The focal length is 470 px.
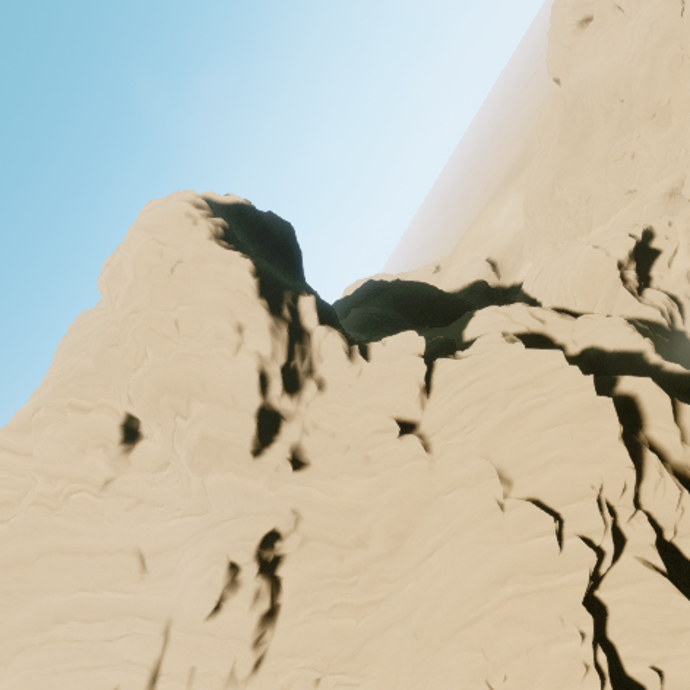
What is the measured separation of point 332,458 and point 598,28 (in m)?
78.9

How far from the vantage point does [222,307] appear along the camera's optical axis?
27173 millimetres

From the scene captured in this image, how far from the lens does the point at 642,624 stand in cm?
1647

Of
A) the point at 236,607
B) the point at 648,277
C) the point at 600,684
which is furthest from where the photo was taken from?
the point at 648,277

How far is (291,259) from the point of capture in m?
34.6

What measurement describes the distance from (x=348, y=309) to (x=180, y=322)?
120 feet

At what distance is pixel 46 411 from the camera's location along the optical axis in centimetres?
3152

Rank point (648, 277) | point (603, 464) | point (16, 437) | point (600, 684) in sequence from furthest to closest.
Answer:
1. point (648, 277)
2. point (16, 437)
3. point (603, 464)
4. point (600, 684)

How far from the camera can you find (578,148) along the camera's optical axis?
64.1 m

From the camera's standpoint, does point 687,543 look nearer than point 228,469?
Yes

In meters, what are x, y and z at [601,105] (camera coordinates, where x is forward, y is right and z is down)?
(61.29, 35.41, -32.95)

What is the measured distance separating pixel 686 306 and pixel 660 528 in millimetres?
31500

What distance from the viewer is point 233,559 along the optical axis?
958 inches

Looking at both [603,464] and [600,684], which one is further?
[603,464]

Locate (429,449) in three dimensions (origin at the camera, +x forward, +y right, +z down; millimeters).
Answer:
(24767, 4576, 5617)

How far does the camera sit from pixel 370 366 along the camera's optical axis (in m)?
28.6

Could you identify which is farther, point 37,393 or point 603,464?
point 37,393

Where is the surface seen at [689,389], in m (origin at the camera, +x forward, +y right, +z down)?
(27.14, 21.49, 2.79)

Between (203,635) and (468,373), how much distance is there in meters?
19.4

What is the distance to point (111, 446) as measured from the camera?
30199 millimetres

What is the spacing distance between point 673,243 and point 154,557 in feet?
174

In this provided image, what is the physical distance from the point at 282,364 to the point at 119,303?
502 inches

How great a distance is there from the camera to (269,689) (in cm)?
2414
